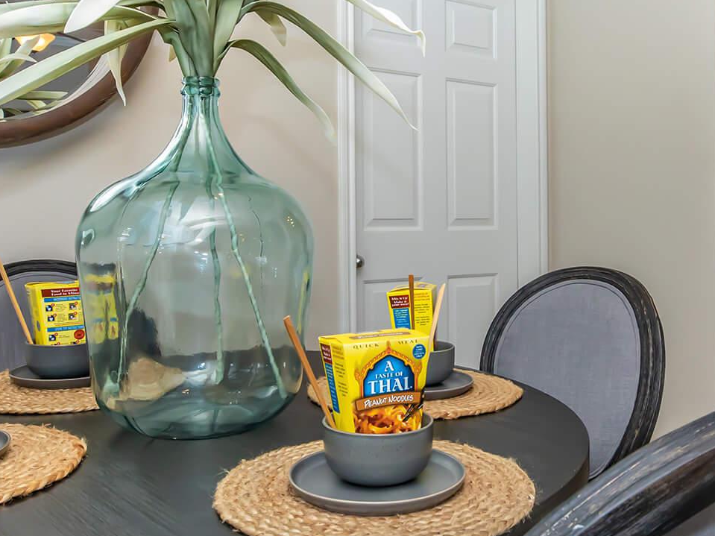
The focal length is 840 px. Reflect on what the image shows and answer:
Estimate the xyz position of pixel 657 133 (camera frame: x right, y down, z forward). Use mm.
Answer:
(1060, -474, 2827)

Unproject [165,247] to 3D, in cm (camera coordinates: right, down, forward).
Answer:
(-25, -3, 116)

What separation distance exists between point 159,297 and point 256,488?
1.06 ft

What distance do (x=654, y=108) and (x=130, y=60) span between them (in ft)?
5.69

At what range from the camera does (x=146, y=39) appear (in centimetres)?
221

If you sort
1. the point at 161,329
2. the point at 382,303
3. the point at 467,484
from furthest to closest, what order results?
the point at 382,303
the point at 161,329
the point at 467,484

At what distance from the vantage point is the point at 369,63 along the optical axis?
9.08 ft

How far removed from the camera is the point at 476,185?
3.06 meters

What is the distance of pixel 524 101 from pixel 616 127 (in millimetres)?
383

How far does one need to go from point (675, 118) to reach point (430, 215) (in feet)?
3.00

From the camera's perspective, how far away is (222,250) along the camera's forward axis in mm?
1177

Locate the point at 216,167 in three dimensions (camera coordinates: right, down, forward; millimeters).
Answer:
(-196, -148, 1228)

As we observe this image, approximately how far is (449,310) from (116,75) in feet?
5.70

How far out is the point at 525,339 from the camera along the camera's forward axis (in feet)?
6.01

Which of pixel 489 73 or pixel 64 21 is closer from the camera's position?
pixel 64 21

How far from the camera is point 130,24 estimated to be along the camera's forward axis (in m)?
1.43

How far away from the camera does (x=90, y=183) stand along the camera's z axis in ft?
7.46

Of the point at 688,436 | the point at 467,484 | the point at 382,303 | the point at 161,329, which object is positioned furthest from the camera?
the point at 382,303

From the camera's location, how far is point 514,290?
10.6ft

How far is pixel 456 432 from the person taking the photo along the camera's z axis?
3.92 feet

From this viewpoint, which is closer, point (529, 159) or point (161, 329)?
point (161, 329)

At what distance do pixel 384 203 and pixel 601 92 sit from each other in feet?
3.10
